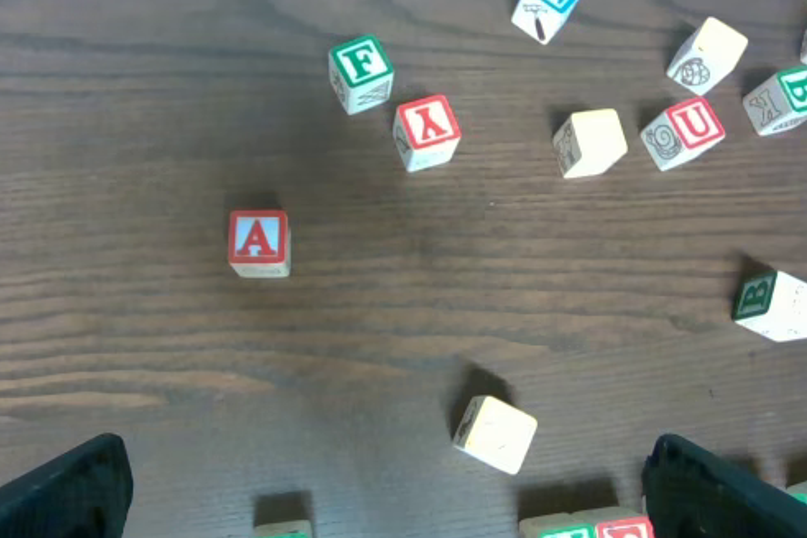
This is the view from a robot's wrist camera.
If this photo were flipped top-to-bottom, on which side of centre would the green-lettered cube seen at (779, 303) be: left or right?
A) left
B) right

B

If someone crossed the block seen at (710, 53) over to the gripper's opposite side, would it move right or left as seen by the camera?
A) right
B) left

B

